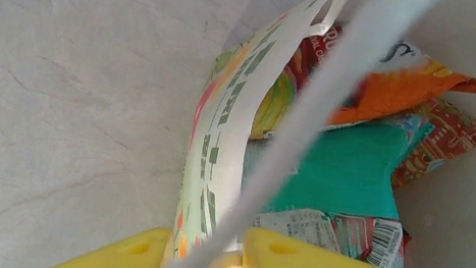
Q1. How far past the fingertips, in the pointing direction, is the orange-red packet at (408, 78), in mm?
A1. 138 millimeters ahead.

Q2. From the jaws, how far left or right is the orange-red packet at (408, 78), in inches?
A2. Maybe 4.5 inches to the right.

